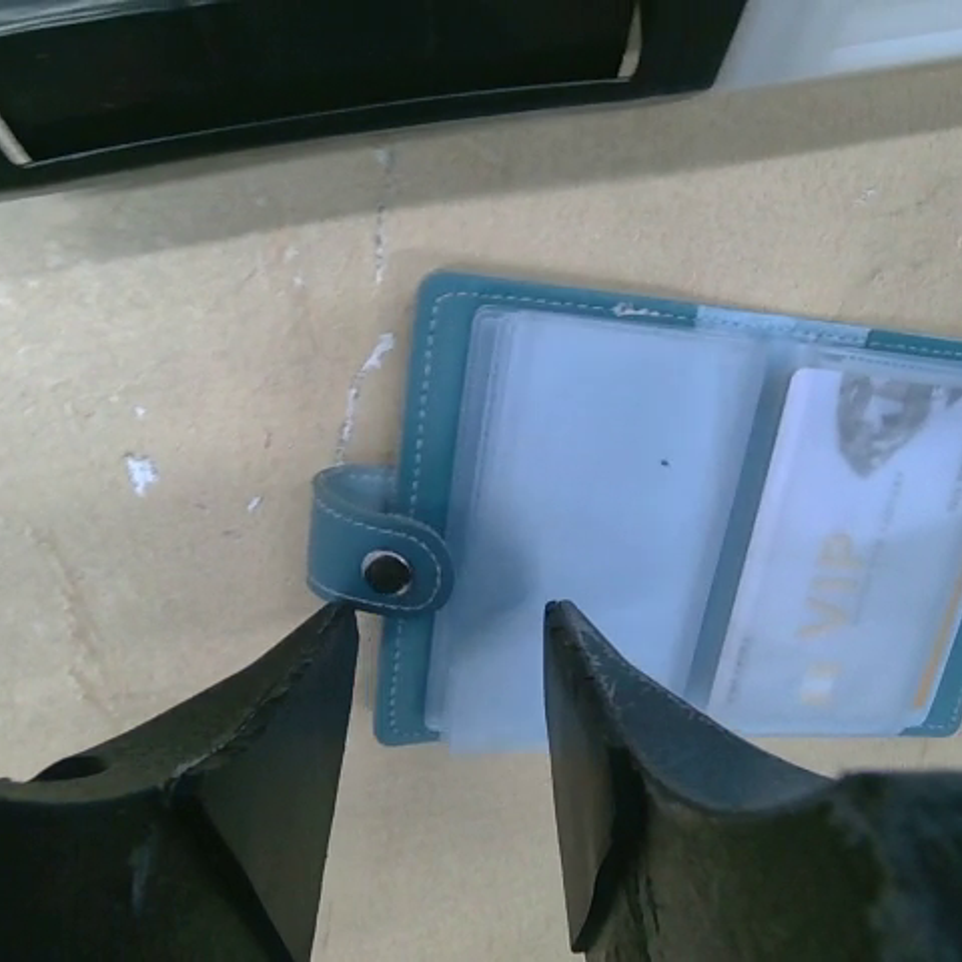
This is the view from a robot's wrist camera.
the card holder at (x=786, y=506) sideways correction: right: 74 millimeters
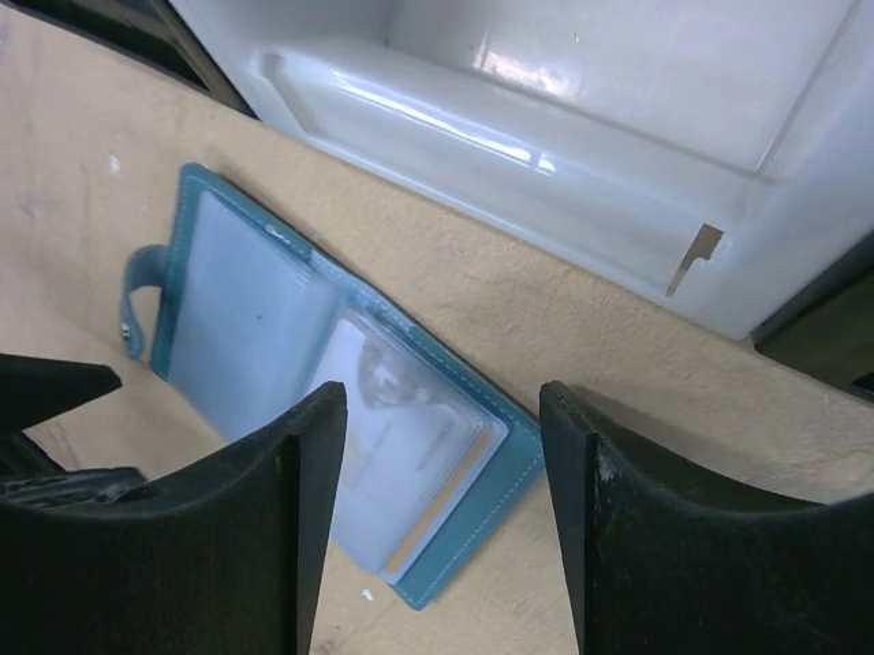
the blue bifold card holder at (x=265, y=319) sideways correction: left: 62 millimeters
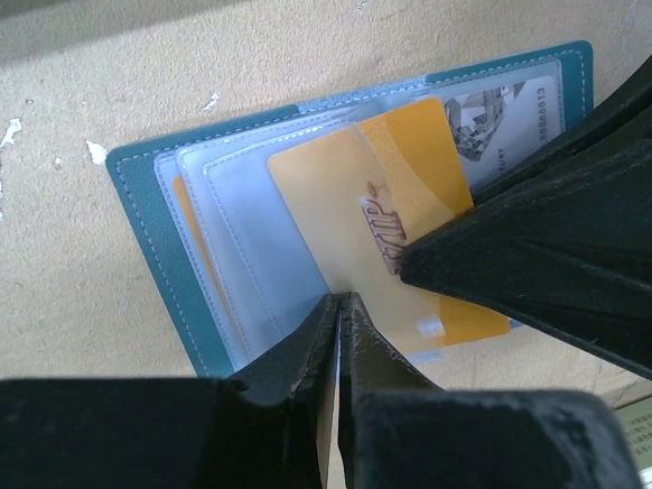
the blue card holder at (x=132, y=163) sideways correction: left: 61 millimeters
